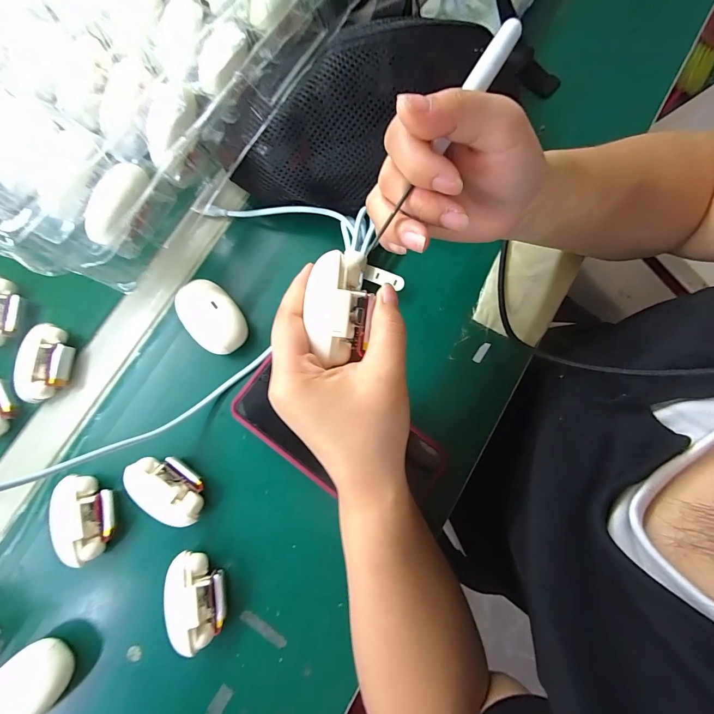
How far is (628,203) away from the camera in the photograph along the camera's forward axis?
0.241 meters

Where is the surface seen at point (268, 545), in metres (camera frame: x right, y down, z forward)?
(-0.071, 0.151, 0.282)

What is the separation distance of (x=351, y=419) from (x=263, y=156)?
233 millimetres

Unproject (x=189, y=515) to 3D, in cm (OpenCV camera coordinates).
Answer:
(-12.6, 12.0, 26.7)

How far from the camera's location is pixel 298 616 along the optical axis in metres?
0.270

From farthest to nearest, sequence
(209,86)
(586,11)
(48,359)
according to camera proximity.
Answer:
(586,11) > (48,359) > (209,86)

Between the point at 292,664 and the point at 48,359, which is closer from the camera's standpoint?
the point at 292,664

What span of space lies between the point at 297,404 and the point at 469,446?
0.166 meters

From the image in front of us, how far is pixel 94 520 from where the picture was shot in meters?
0.267

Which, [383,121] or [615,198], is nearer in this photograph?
[615,198]

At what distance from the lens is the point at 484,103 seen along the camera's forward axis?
0.540 feet

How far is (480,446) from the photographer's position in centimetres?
28.9

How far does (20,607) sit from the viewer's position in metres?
0.276

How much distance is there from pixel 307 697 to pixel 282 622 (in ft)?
0.171

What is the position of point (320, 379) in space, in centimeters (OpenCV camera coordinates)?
(-2.0, 1.2, 19.0)

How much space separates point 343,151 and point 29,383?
31.8 cm

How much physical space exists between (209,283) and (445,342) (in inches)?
8.21

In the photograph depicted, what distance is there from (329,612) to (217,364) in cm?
21.7

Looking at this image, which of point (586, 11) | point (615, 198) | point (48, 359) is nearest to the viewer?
point (615, 198)

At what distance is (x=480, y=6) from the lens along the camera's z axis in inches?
13.85

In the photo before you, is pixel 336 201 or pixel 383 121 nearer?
pixel 383 121

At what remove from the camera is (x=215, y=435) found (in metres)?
0.302

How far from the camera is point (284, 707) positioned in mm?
259
